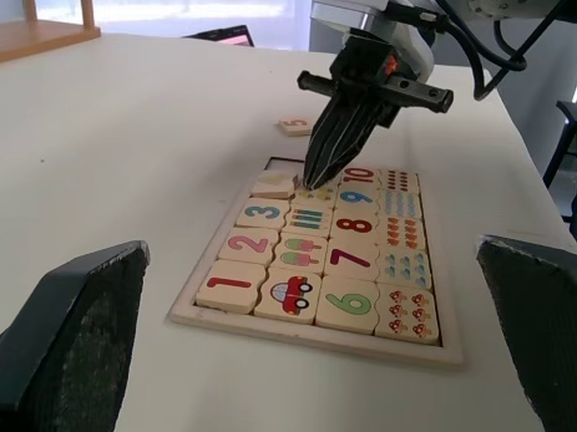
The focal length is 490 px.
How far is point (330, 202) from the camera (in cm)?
32.1
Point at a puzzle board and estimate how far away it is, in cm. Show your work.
Pixel: (333, 267)
Opposite edges: (213, 234), (447, 273)
Size in the image = √((447 - 213)² + (273 - 234)²) = 237 px
Real size ≈ 13.1 cm
Distance = focal length × real size / size in the image = 490 × 13.1 / 237 = 27.1 cm
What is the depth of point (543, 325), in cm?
7.9
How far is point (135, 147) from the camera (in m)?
0.397
